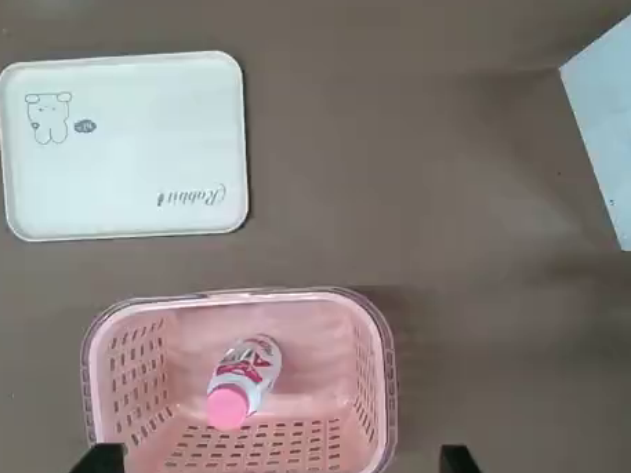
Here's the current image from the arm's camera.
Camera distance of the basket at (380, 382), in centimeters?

~48.9 cm.

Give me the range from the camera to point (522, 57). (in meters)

~0.667 m.

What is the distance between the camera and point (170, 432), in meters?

~0.618 m.

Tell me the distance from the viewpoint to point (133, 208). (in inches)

~26.5 in.

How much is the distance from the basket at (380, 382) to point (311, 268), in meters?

~0.214 m.

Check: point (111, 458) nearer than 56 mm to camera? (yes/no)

No.

